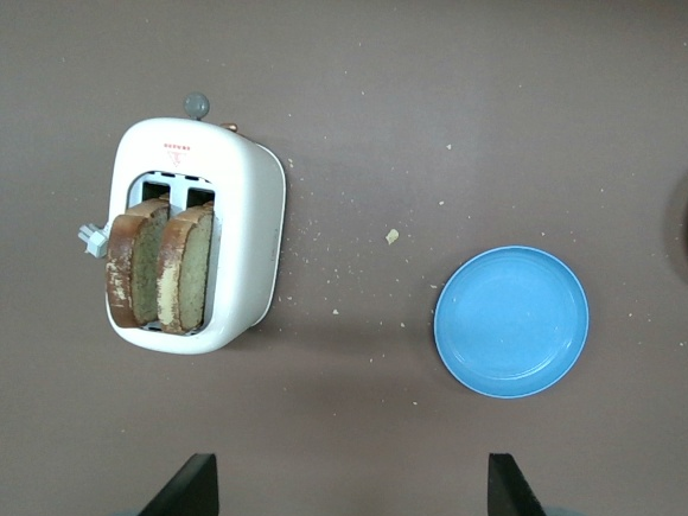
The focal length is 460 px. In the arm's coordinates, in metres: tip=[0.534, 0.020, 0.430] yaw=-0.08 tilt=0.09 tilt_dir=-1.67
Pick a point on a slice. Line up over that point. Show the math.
Slice: pixel (138, 228)
Going straight down, the gripper lands at: (376, 279)
Offset right in the picture ≈ -0.186 m
Offset up in the picture ≈ 0.078 m
Picture right, in the arm's axes = (cos(yaw), sin(yaw)) = (cos(-0.08), sin(-0.08)) = (0.997, -0.080)
Picture up, in the arm's axes = (-sin(yaw), cos(yaw)) = (0.080, 0.997)
Move = offset right × picture right + offset up × picture up = -0.186 × (0.997, -0.080) + 0.078 × (0.080, 0.997) = (-0.179, 0.093) m
Target = tip + move = (0.534, 0.020) + (-0.179, 0.093) = (0.355, 0.113) m
Distance to move = √((-0.179)² + 0.093²) = 0.202 m
Lined up before the move (within 0.02 m)? 0.202 ≥ 0.02, so no
